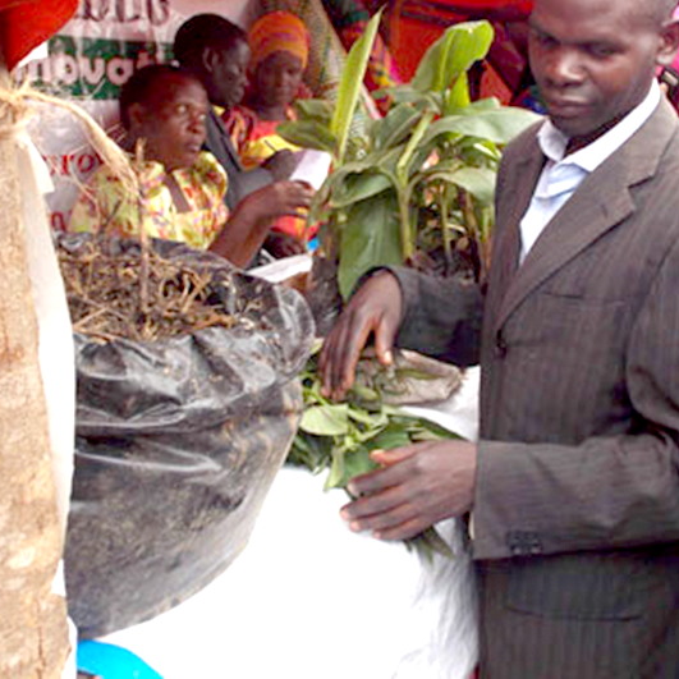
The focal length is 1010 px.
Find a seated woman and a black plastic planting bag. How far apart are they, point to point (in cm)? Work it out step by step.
Seated woman: at (178, 177), depth ≈ 252.7 cm
Black plastic planting bag: at (177, 445), depth ≈ 108.9 cm
Gap in the image plane ≈ 52.4 cm
Depth gap = 252.7 - 108.9 = 143.8 cm
Distance = √(gap in the image plane² + depth gap²) = √(52.4² + 143.8²) = 153.0 cm
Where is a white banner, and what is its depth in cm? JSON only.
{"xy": [124, 37], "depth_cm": 306.8}
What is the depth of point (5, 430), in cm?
91.5
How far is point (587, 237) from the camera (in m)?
1.403
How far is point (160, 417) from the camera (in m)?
1.066
